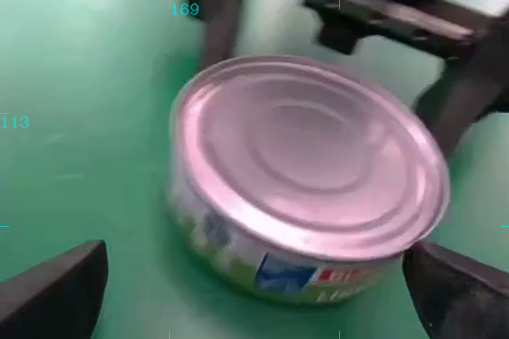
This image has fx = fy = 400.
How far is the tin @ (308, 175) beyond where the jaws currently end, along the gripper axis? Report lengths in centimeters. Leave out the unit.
0.9

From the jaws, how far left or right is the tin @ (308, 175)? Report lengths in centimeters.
right by 1.3

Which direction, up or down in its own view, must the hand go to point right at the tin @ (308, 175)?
up

